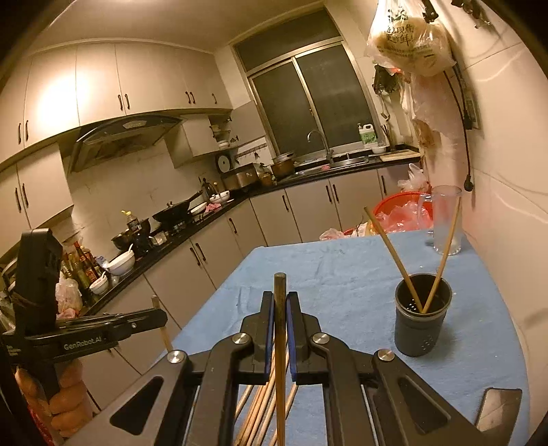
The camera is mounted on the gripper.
Could you check if point x=274, y=220 is closer to the camera than 3 m? -> Yes.
Which is the more faraway one, point x=262, y=66 or point x=325, y=325? -> Point x=262, y=66.
Point x=204, y=235 vs point x=329, y=242: is the first one nearer the camera? -> No.
